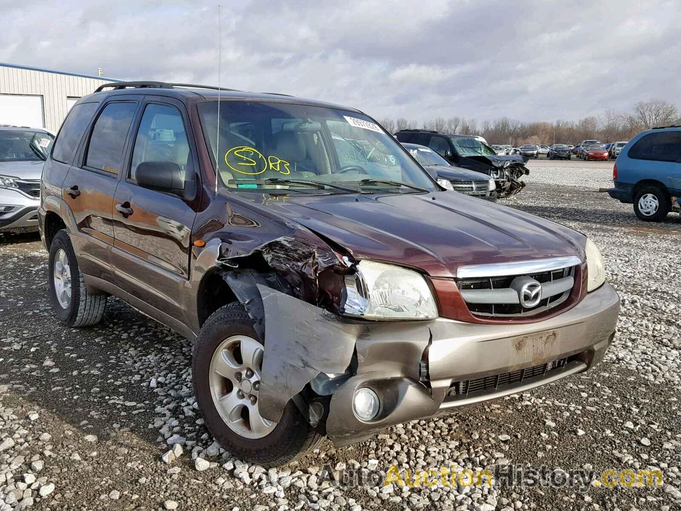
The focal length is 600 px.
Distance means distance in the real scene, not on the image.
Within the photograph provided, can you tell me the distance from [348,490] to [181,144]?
7.06 feet

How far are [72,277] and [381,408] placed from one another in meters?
3.18

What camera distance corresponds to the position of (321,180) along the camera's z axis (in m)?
3.64

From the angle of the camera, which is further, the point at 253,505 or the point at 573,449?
the point at 573,449

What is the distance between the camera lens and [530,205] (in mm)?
15602

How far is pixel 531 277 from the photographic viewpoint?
9.19 ft

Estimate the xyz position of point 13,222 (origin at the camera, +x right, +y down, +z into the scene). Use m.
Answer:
(-4.54, -0.46, 8.39)

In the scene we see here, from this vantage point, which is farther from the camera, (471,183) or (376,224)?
(471,183)

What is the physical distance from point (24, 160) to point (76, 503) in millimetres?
8276

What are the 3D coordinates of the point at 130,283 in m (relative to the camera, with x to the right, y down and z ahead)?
(-1.36, 0.18, 3.90)

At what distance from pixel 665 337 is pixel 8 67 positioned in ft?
97.3

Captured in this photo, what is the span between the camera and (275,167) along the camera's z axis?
3557 mm

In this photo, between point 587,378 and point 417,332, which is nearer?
point 417,332

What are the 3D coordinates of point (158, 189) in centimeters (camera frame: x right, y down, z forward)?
(-102, -37, 338)

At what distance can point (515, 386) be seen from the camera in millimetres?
2803

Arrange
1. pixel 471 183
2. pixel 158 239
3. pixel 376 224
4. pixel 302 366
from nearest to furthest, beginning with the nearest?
pixel 302 366 < pixel 376 224 < pixel 158 239 < pixel 471 183

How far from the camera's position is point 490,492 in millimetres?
2785

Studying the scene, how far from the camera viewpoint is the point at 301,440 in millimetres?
2639

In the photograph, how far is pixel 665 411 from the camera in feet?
12.0

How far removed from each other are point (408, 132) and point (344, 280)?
15.7 metres

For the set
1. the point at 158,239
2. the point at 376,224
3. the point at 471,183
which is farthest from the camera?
the point at 471,183

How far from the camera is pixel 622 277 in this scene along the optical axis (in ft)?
24.0

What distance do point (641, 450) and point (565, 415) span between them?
0.47m
